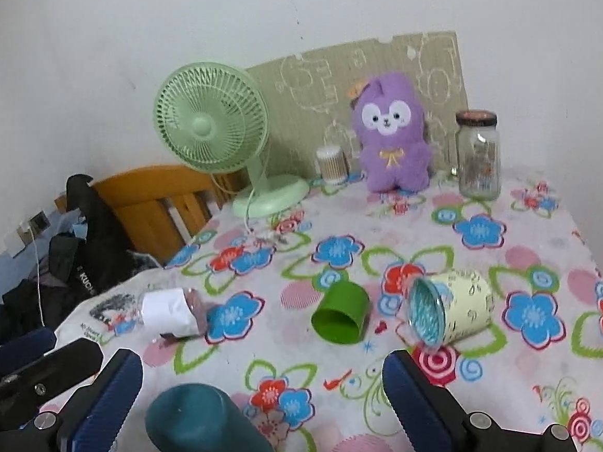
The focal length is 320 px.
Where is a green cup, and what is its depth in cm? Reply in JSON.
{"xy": [340, 304], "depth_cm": 30.1}
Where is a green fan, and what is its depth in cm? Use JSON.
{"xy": [210, 110], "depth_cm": 48.7}
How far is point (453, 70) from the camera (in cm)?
43.4
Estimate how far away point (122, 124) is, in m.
0.857
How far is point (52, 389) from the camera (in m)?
0.111
